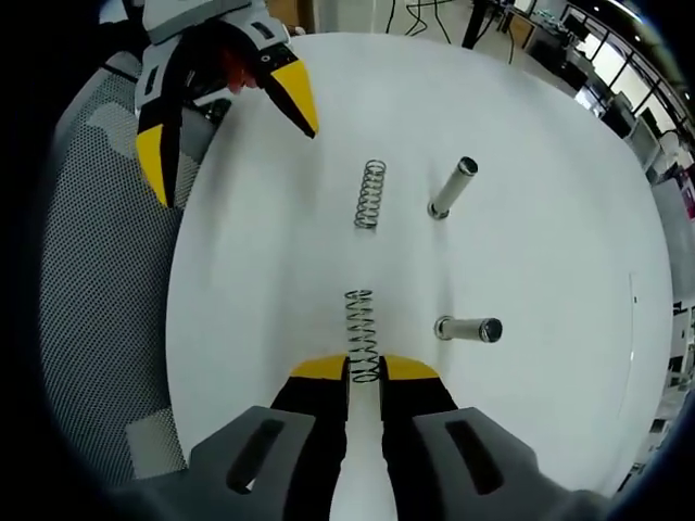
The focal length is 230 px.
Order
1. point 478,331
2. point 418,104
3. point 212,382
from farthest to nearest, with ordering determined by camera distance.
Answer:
point 418,104, point 212,382, point 478,331

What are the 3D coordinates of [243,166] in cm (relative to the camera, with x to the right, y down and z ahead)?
(-10.0, -8.0, 17.7)

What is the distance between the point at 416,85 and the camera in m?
0.216

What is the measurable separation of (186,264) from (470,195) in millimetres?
242

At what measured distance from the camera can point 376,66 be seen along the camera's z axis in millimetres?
228

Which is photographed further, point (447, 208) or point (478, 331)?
point (447, 208)

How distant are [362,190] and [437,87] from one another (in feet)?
0.641

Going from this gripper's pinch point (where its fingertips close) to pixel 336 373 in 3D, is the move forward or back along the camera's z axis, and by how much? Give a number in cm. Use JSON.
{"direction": "back", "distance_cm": 3.8}

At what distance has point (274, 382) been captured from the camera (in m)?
0.129

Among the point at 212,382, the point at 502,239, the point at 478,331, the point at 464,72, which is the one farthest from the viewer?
the point at 464,72

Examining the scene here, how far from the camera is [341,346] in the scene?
13.8cm

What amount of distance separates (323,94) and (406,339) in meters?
0.249

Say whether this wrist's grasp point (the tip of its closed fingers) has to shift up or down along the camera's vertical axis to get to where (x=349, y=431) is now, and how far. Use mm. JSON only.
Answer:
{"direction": "down", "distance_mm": 54}

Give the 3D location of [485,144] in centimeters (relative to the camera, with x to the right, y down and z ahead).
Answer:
(13.3, -11.5, 19.1)

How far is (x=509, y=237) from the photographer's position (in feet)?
0.530

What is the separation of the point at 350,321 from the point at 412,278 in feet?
0.164

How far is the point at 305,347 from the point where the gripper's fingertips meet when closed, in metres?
0.038

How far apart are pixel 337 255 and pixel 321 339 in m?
0.056

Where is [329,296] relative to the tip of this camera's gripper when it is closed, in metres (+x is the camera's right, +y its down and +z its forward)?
(-0.021, -0.036, 0.021)

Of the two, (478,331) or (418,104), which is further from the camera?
(418,104)

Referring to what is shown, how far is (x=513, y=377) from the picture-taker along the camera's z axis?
0.129 metres

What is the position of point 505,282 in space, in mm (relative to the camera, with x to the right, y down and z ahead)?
(115, 20, 151)

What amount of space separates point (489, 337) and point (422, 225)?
9.7 cm

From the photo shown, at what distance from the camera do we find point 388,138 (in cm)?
18.6

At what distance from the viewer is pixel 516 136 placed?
7.87 inches

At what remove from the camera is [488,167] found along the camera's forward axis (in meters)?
0.181

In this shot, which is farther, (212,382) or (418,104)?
(418,104)
